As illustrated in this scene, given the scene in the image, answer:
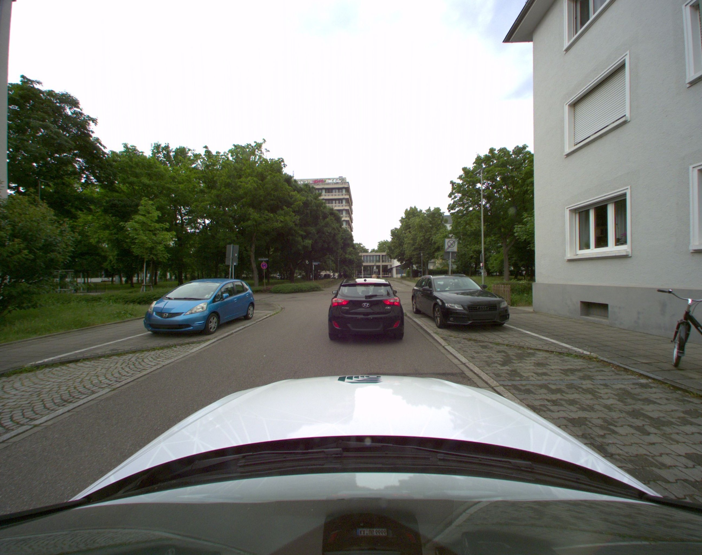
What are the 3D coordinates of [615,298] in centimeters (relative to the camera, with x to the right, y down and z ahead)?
(632, 55, 639)

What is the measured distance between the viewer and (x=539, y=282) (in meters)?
9.07

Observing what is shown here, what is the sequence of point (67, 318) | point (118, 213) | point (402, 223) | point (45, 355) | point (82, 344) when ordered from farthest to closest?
point (402, 223) → point (118, 213) → point (67, 318) → point (82, 344) → point (45, 355)

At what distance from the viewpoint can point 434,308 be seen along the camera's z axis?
7.43 metres

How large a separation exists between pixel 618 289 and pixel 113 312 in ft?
50.1

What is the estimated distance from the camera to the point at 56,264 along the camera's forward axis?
7979 mm

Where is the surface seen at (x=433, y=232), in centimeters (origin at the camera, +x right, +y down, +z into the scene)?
(1250, -689, 4222)

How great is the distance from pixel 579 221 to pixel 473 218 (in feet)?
57.7

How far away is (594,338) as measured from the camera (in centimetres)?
553

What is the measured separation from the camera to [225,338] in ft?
23.4

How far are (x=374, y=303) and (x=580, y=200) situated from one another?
22.0 feet

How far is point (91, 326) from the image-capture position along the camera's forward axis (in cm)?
789

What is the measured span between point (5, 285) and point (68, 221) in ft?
17.6

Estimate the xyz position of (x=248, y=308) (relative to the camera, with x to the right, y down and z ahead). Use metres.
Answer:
(-3.98, 1.20, 9.71)

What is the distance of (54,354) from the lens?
531cm

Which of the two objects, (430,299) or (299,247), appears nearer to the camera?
(430,299)

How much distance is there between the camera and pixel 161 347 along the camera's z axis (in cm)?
599

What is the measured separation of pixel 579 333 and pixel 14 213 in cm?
1420

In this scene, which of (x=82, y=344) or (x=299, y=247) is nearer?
(x=82, y=344)

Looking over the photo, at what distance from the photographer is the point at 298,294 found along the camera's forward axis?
2365 centimetres

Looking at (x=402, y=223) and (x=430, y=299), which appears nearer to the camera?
(x=430, y=299)

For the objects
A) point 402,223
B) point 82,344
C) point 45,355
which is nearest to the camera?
point 45,355

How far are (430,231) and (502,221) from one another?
1957 cm
